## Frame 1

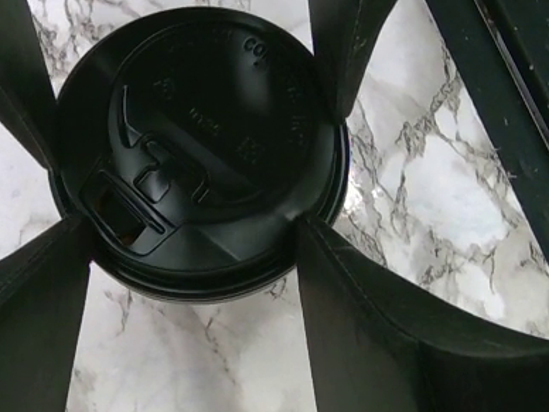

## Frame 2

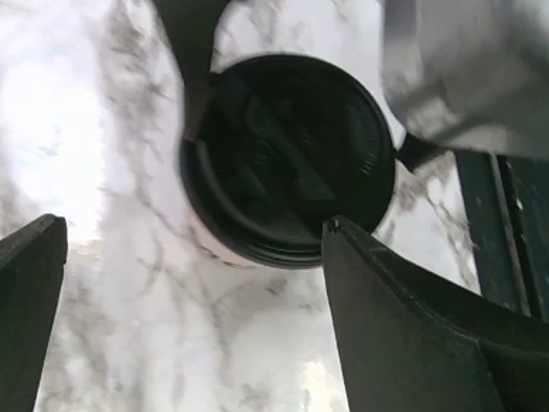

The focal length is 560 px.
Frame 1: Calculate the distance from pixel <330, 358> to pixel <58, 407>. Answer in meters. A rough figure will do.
approx. 0.06 m
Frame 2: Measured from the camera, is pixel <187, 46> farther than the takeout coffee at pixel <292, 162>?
no
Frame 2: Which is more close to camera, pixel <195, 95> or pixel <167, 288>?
pixel <195, 95>
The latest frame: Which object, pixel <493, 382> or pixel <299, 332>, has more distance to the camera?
pixel <299, 332>
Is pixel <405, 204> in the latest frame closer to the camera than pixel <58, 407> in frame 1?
no
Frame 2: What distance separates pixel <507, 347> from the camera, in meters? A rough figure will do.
approx. 0.07 m
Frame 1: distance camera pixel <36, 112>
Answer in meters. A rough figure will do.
approx. 0.13 m
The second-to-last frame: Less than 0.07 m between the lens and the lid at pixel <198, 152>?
no
